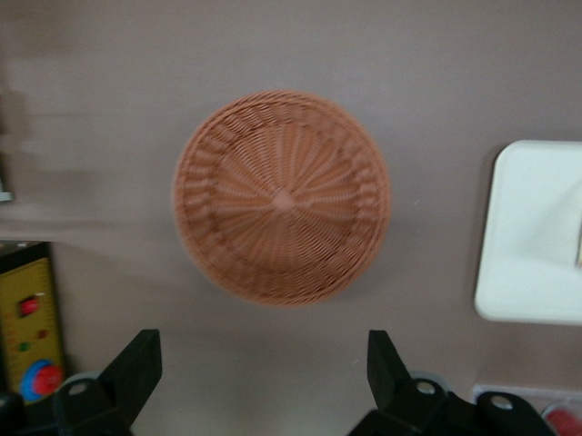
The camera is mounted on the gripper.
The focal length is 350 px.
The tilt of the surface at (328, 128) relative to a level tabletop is 59 degrees.
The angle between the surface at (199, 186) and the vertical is 35 degrees.
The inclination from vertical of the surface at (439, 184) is 90 degrees.
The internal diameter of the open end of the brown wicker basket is 27.5 cm.
